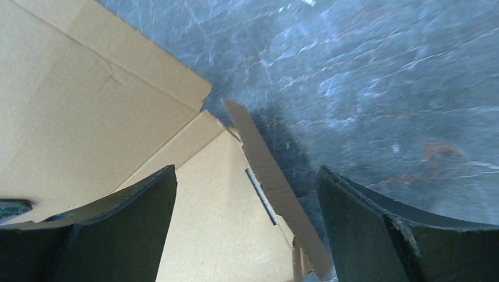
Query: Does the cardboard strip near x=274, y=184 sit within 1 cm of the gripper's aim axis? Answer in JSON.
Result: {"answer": false}
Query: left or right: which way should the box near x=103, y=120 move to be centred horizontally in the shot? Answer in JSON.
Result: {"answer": "right"}
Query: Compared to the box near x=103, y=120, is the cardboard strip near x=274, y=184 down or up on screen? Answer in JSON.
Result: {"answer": "down"}
